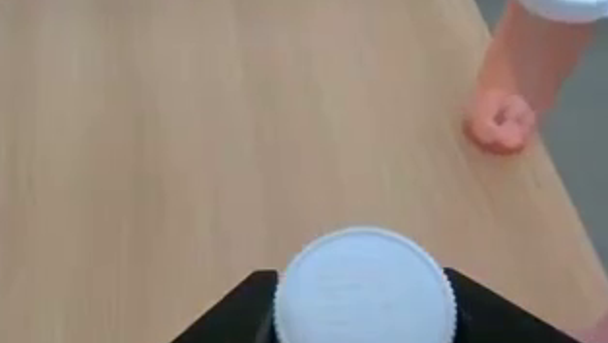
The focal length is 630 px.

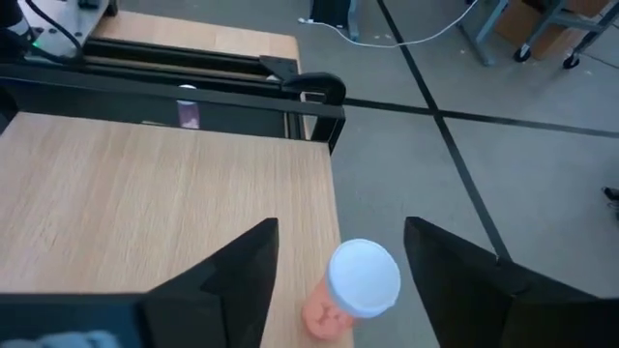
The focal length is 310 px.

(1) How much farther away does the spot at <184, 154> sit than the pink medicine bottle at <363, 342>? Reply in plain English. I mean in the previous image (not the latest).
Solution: Relative to the camera, the spot at <184, 154> is deeper than the pink medicine bottle at <363, 342> by 10.4 centimetres.
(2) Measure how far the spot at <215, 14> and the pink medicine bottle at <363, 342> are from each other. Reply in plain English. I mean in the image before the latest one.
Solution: The segment joining the spot at <215, 14> and the pink medicine bottle at <363, 342> has a length of 17.0 centimetres.
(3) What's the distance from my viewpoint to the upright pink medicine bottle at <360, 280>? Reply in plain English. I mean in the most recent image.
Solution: The upright pink medicine bottle at <360, 280> has a depth from the camera of 11.0 centimetres.
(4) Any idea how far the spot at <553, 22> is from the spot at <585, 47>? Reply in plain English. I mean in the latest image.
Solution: Measured point to point, the spot at <553, 22> and the spot at <585, 47> are 51.5 centimetres apart.
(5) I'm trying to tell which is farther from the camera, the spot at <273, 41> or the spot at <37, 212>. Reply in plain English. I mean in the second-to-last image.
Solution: Of the spot at <273, 41> and the spot at <37, 212>, the one with the larger depth is the spot at <273, 41>.
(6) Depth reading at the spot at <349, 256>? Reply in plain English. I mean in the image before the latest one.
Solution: Judging by eye, the spot at <349, 256> is 9.9 centimetres from the camera.
